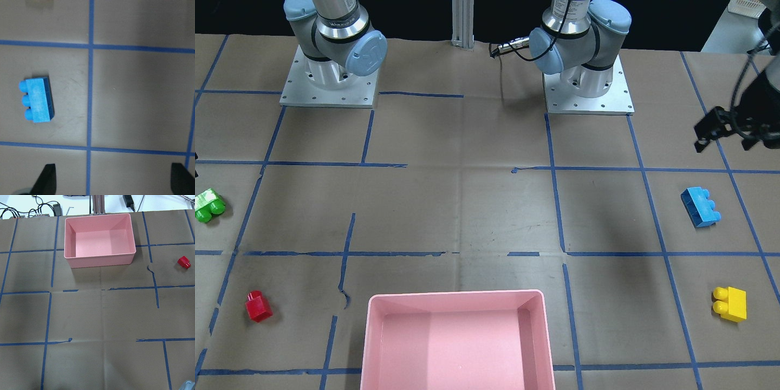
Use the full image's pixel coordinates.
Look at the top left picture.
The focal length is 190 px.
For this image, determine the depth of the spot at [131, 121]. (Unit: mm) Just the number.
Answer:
441
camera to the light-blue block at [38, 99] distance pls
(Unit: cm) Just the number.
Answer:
40.8
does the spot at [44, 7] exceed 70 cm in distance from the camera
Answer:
No
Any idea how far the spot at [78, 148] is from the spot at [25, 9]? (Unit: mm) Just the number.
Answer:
333
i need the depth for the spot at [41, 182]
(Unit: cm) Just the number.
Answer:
11.7
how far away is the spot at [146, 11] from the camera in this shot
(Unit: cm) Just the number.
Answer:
38.8
